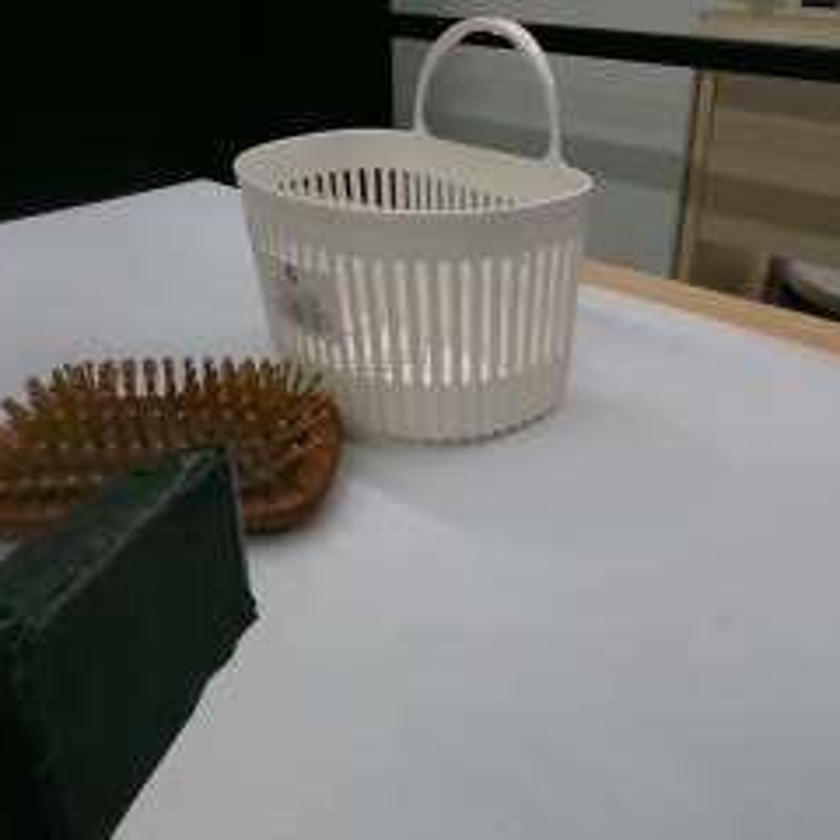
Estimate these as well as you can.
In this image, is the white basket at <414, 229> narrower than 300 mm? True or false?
True
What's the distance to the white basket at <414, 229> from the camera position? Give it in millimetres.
265 mm
